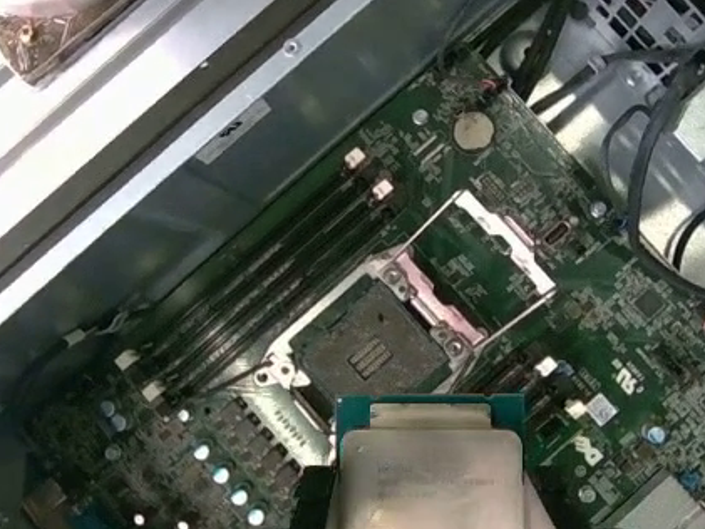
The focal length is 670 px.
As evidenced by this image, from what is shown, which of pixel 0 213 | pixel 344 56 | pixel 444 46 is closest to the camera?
pixel 344 56

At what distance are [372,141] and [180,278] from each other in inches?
4.69

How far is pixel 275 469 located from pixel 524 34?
25.9 cm

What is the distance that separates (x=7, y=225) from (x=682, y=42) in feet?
1.18

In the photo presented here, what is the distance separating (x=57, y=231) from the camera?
193 millimetres

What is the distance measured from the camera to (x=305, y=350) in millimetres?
333

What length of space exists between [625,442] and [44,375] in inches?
10.87

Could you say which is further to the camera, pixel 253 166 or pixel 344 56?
pixel 253 166

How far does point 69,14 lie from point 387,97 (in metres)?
0.18

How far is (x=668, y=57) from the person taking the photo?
30.0cm

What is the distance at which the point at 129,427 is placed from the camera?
1.121 ft

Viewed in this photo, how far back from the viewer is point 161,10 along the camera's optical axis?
14.62 inches

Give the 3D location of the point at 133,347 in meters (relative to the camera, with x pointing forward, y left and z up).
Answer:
(0.333, 0.107, -0.040)

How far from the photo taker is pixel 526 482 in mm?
152

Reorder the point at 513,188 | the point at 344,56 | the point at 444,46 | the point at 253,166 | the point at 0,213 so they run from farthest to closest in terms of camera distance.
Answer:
the point at 0,213
the point at 513,188
the point at 444,46
the point at 253,166
the point at 344,56

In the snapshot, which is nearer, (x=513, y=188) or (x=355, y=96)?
(x=355, y=96)

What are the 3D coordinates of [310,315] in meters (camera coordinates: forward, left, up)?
(0.335, 0.020, -0.025)

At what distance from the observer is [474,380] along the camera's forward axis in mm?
328

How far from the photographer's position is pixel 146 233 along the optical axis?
256 mm

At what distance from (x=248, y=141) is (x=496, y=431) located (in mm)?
145

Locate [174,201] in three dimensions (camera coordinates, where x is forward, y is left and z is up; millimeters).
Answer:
(247, 65, 23)

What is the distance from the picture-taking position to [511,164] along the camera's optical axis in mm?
330
